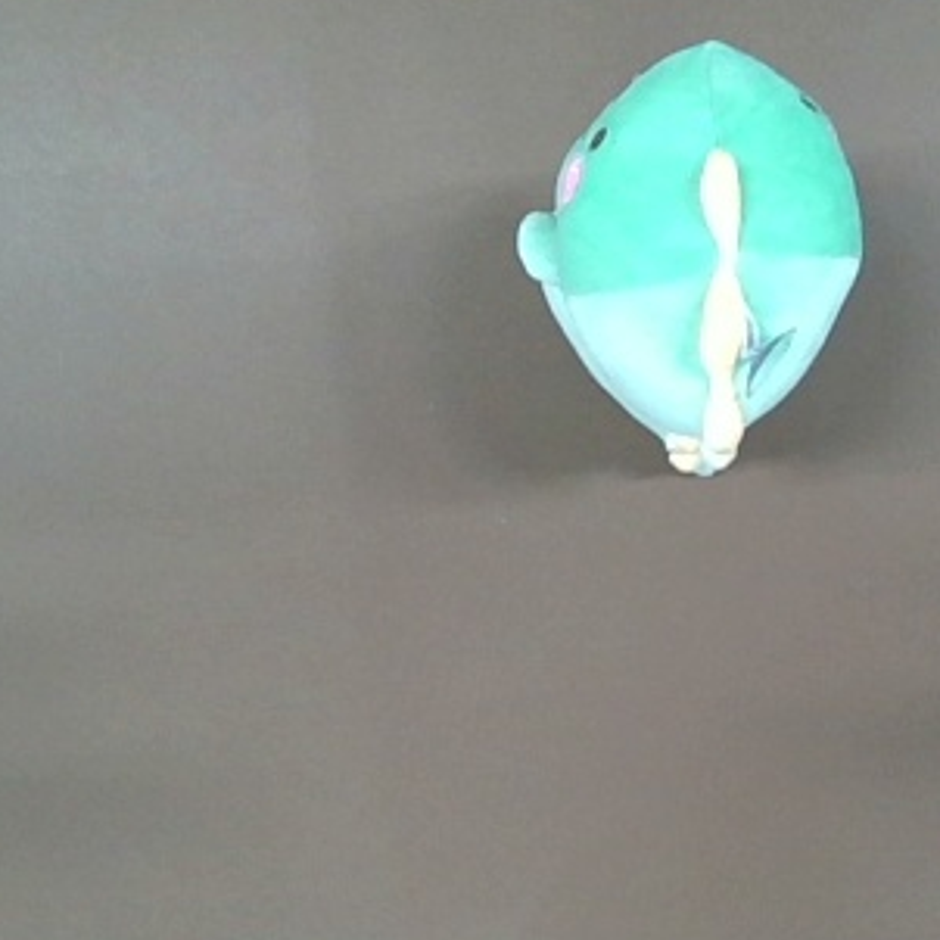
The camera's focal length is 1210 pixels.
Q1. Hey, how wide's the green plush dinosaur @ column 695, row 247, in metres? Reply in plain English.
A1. To fit around the green plush dinosaur @ column 695, row 247, the fingers should spread 0.112m.

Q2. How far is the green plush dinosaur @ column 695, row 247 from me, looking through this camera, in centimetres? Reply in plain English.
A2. The green plush dinosaur @ column 695, row 247 has a depth from the camera of 37.1cm.

